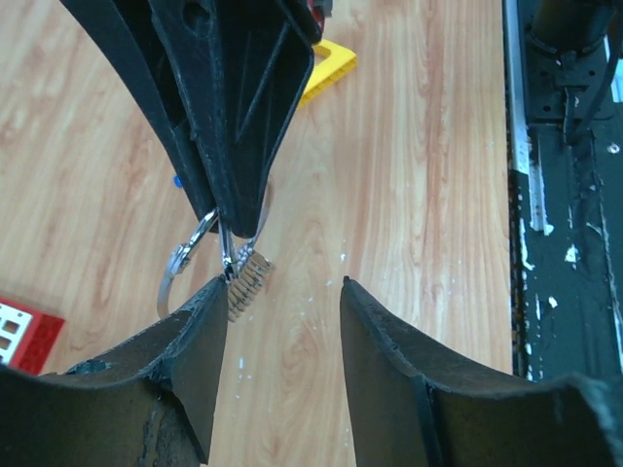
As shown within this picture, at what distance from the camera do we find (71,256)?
408mm

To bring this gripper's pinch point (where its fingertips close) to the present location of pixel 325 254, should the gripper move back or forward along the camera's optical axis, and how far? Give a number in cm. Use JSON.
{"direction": "forward", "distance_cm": 22.8}

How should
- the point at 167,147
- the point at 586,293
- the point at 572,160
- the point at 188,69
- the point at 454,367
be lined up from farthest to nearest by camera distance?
the point at 572,160
the point at 586,293
the point at 167,147
the point at 188,69
the point at 454,367

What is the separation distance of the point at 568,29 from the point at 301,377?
1.274 ft

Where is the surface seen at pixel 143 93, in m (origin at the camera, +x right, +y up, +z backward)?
(-0.056, 0.046, -0.137)

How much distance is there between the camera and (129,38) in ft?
0.41

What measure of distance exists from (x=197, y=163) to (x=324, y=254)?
236 millimetres

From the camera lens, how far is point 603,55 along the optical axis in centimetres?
40.9

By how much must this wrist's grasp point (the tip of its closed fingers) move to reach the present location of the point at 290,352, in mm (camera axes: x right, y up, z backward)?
(-8, -80, -199)

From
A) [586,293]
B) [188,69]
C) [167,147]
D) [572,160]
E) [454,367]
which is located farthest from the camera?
[572,160]

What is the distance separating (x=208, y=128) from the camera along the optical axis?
0.447 ft

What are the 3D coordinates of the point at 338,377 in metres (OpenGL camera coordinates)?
(0.021, -0.116, -0.337)

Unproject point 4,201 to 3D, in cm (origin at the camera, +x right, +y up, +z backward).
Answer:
(-34.1, 3.5, -44.4)

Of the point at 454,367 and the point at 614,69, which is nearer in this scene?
the point at 454,367

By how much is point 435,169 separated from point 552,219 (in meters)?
0.10

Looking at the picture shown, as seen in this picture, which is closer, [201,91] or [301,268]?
[201,91]

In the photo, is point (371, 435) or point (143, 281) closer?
point (371, 435)

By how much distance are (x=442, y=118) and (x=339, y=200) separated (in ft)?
0.43

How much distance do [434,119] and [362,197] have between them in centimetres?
10.8

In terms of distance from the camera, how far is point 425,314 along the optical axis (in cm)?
34.7

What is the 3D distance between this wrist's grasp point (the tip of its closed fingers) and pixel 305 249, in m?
0.23

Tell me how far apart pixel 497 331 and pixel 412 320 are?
0.07 m

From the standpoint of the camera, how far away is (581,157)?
1.247ft

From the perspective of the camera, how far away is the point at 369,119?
1.393ft

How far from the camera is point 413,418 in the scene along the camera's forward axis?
0.07 m

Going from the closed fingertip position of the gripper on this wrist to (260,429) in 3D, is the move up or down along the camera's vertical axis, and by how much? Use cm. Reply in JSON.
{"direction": "down", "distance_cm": 13.7}

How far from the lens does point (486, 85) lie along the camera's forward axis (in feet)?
1.39
